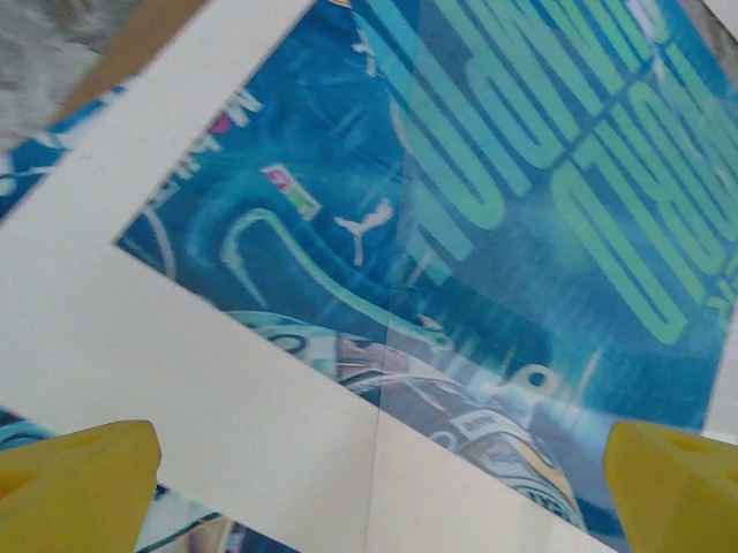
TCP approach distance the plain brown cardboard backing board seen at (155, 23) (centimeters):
9.9
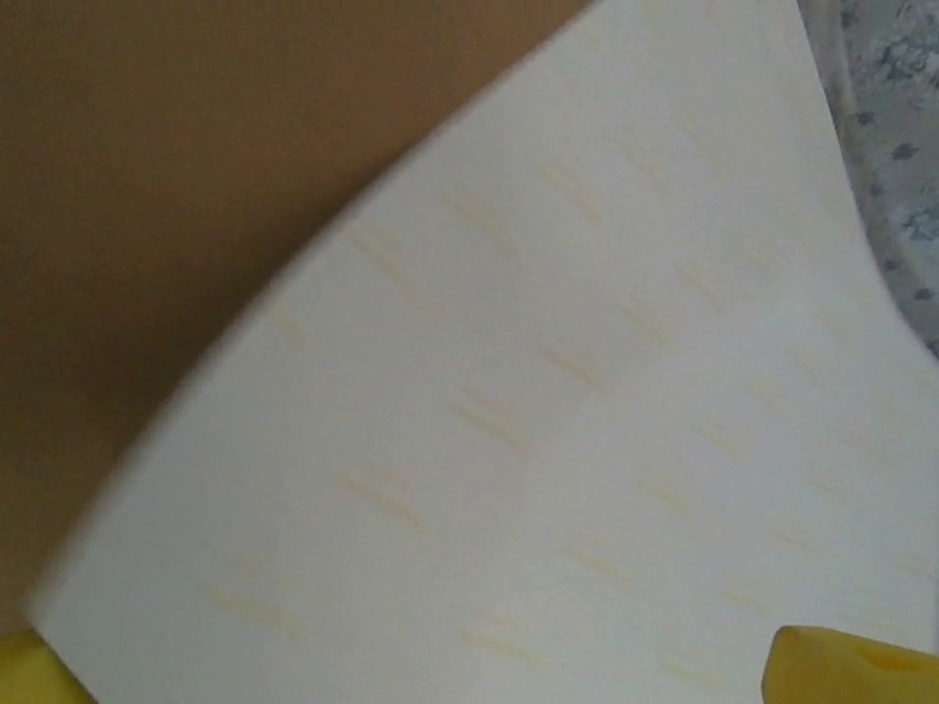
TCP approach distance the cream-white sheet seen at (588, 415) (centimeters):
14.6
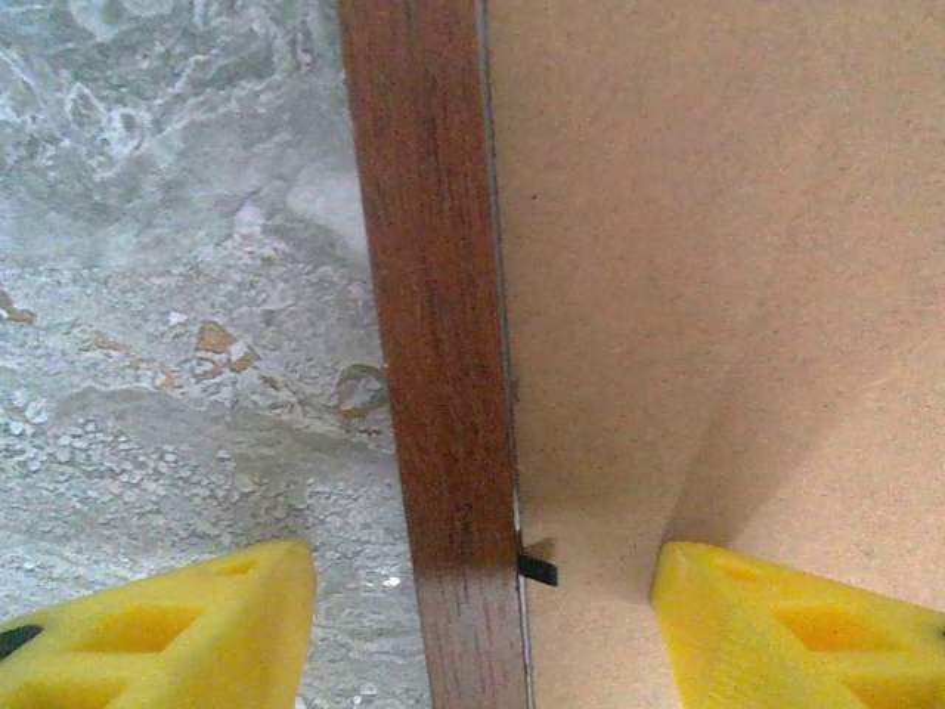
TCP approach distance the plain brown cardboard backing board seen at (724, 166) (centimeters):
2.0
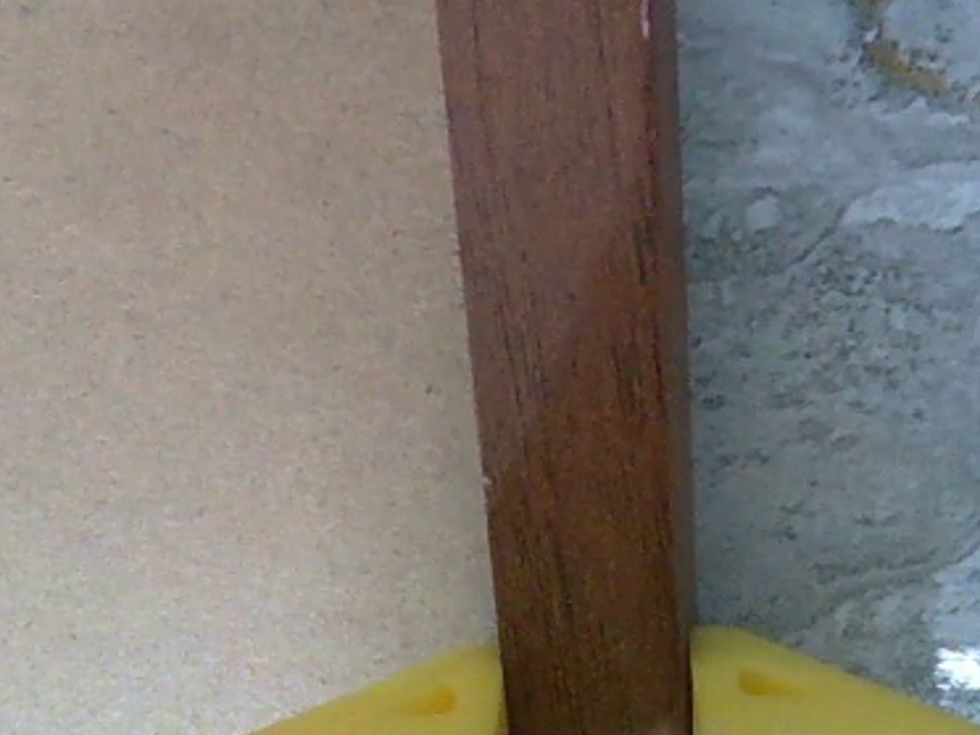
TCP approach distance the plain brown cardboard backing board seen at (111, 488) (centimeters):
1.7
